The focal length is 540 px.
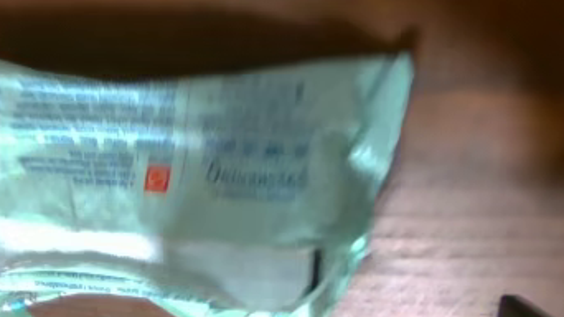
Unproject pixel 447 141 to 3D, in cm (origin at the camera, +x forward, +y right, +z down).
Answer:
(11.7, 3.7, -0.4)

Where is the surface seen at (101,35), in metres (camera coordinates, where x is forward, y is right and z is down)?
(0.139, -0.047, -0.032)

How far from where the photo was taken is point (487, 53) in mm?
108

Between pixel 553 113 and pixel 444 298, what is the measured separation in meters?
0.051

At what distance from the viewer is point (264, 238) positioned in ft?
0.335

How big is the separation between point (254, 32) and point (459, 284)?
7.7 cm

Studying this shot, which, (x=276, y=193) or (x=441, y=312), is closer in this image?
(x=276, y=193)

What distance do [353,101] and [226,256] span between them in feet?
0.128

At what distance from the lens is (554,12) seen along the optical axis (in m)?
0.102

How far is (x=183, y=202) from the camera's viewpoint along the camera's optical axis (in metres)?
0.104

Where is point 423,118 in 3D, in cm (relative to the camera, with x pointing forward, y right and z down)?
(11.7, 3.1, -0.9)

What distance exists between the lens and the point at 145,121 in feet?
0.354

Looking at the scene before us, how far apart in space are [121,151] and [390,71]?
0.188 feet

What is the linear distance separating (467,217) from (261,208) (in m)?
0.050

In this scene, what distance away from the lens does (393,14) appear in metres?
0.112

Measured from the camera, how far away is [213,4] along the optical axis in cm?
12.6

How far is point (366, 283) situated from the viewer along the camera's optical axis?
0.445 ft

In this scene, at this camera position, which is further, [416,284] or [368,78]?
[416,284]

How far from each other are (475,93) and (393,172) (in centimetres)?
2.6

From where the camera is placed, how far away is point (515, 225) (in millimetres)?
118
